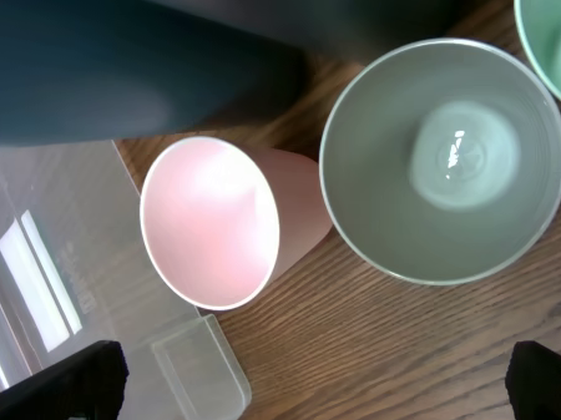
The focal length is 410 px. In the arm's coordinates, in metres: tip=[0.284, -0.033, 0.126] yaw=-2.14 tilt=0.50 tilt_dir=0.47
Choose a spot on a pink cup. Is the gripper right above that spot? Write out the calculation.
Pink cup: pixel (234, 218)
Where the gripper would land: (421, 242)
Gap right in the picture ≈ -0.095 m
Gap up in the picture ≈ 0.011 m
Picture right, in the arm's axes = (cos(yaw), sin(yaw)) = (cos(-2.14), sin(-2.14)) = (-0.539, -0.842)
Picture up, in the arm's axes = (-sin(yaw), cos(yaw)) = (0.842, -0.539)
Move = gap right * picture right + gap up * picture up = -0.095 * (-0.539, -0.842) + 0.011 * (0.842, -0.539) = (0.060, 0.074) m
Target = tip + move = (0.284, -0.033) + (0.060, 0.074) = (0.344, 0.041) m
Distance to move = sqrt(0.060^2 + 0.074^2) = 0.095 m
Lined up (within 0.02 m)? 0.095 >= 0.02, so no
